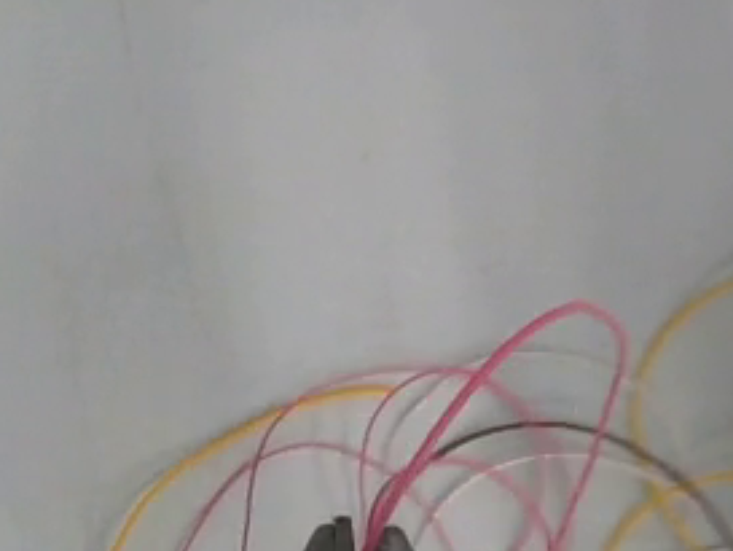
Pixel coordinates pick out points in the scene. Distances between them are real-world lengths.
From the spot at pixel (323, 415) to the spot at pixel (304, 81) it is 4.3 in.
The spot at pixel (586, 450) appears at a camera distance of 13.8 in.
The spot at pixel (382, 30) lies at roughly 14.2 in from the camera.
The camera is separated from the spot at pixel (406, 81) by 14.2 in.
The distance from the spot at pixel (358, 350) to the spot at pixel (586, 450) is 3.3 in.
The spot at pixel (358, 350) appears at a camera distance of 13.3 in.
